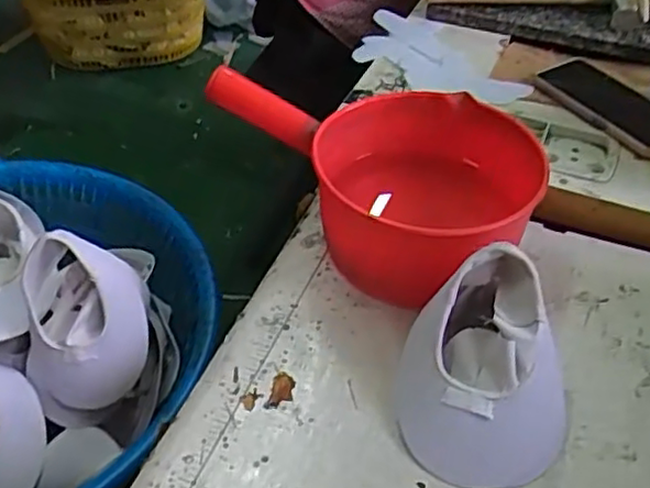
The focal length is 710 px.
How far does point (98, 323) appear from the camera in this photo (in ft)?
2.127

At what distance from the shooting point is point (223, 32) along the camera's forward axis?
100.70 inches

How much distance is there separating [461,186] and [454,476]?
285mm

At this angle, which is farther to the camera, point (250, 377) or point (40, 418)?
point (40, 418)

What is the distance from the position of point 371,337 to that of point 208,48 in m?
2.185

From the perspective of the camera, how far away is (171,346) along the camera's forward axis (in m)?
0.776

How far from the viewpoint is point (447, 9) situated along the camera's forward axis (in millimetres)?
902

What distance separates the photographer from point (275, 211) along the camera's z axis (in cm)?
180.0

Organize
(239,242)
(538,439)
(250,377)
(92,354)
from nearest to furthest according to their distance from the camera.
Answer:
1. (538,439)
2. (250,377)
3. (92,354)
4. (239,242)

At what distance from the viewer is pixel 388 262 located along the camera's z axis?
56.4 centimetres

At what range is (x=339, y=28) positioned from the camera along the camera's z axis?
117.3 cm

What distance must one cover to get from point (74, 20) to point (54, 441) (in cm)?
183.3

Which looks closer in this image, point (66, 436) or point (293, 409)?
point (293, 409)

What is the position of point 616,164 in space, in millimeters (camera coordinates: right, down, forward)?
(286, -78, 702)

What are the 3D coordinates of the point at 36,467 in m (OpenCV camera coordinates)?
(-0.257, 0.200, 0.634)

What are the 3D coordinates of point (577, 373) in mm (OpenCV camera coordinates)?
(194, 99, 548)

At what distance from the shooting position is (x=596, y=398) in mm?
532

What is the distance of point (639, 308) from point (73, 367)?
0.499m

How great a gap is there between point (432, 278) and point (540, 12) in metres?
0.505

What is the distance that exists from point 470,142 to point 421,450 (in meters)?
0.291

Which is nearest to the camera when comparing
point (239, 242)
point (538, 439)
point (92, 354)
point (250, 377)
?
point (538, 439)

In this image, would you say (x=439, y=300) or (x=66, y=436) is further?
(x=66, y=436)

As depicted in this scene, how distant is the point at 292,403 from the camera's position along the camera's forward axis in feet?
1.717
